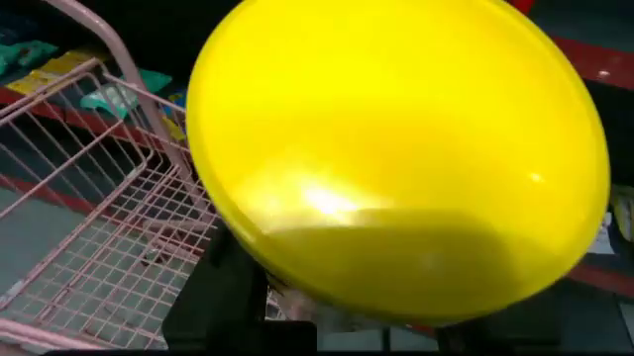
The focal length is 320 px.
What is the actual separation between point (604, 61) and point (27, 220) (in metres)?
1.648

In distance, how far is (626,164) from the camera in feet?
2.739

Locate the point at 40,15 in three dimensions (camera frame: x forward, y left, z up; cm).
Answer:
(95.2, 83.0, 50.5)

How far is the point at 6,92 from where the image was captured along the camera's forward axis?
2.672 feet

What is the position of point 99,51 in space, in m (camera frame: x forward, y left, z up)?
(0.935, 0.641, 0.389)

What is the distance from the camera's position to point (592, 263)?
2.249 feet

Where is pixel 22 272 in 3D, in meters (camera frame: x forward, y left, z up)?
(1.070, 0.993, -0.300)

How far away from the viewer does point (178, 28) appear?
0.853 metres

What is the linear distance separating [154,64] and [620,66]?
41.94 inches

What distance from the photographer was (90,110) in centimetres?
78.6

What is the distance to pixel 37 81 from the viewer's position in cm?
82.8

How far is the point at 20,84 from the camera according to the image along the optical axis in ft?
2.686

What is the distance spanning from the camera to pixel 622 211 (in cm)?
77.4

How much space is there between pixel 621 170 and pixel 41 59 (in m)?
1.633

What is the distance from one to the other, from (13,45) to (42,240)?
64.9 centimetres

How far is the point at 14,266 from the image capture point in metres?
1.078
